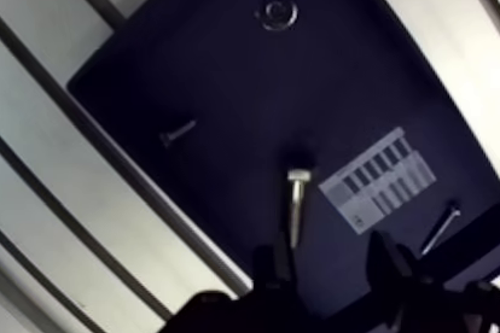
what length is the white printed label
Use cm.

4.9

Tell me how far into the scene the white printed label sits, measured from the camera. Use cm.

22.2

